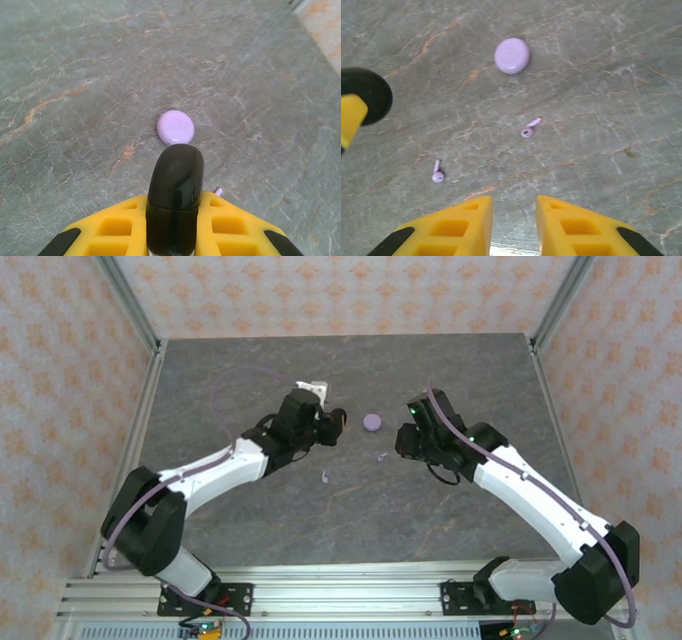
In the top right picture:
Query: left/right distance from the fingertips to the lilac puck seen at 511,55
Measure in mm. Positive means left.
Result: +3
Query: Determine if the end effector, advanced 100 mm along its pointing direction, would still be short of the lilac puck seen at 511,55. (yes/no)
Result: yes
